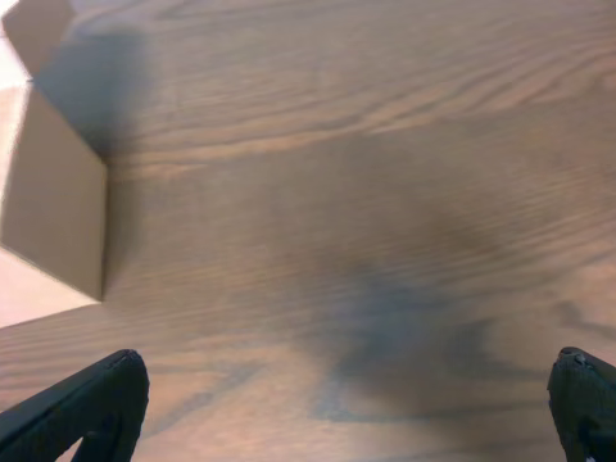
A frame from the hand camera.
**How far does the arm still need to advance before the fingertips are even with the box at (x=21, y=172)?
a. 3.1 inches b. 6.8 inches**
b.

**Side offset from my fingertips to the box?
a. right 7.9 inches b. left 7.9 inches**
b.

